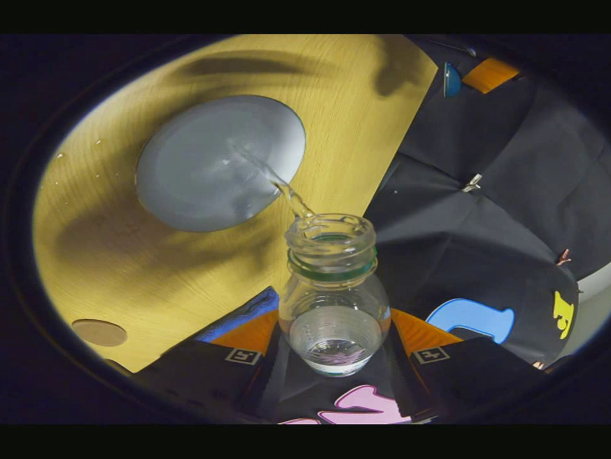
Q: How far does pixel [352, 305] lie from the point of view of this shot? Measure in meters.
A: 0.09 m
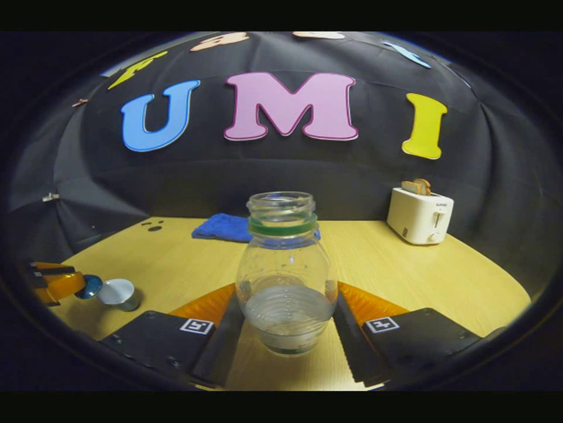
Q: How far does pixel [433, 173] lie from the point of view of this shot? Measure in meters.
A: 0.56 m
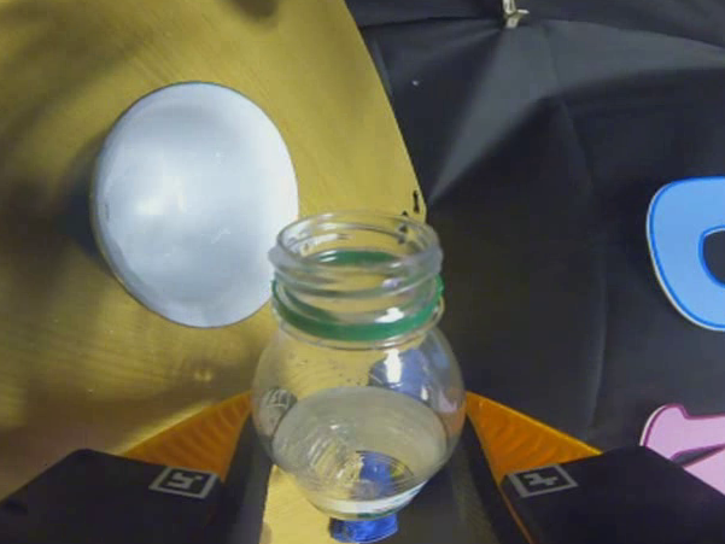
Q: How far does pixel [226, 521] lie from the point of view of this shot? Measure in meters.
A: 0.06 m
